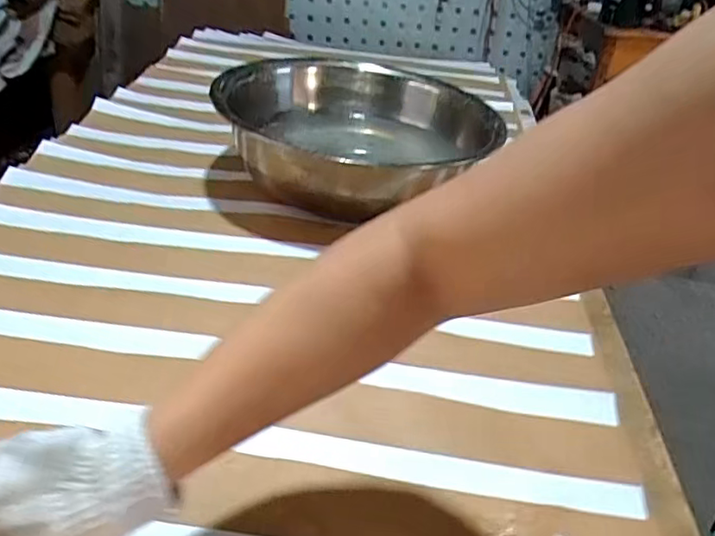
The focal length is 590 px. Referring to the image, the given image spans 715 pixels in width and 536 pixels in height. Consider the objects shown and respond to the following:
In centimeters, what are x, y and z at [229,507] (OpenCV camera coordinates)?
(-8.9, 16.7, 41.2)

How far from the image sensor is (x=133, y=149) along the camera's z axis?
830mm

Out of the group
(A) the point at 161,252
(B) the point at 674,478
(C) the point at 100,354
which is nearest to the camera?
(C) the point at 100,354

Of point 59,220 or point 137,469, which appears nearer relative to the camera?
point 137,469

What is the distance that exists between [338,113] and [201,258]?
35.7 cm

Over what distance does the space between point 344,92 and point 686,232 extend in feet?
2.450

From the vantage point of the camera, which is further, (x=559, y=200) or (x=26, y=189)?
(x=26, y=189)

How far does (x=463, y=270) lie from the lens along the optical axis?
0.287 meters

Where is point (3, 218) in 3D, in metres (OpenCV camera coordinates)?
(-0.393, -0.055, 0.654)

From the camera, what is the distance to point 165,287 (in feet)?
1.915

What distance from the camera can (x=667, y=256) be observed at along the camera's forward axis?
0.248 m

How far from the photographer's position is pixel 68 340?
20.08 inches

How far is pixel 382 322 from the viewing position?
311mm

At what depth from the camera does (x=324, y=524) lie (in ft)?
1.295

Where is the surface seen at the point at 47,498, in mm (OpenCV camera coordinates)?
(-150, 111, 286)

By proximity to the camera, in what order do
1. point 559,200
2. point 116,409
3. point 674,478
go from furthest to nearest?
point 674,478
point 116,409
point 559,200

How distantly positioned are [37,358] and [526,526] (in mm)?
411

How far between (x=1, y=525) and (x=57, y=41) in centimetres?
219.0

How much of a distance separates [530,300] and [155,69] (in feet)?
3.374

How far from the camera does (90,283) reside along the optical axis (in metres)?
0.586

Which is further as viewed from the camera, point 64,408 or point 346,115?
point 346,115

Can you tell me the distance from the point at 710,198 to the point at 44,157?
2.567ft

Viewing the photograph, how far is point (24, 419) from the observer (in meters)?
0.443
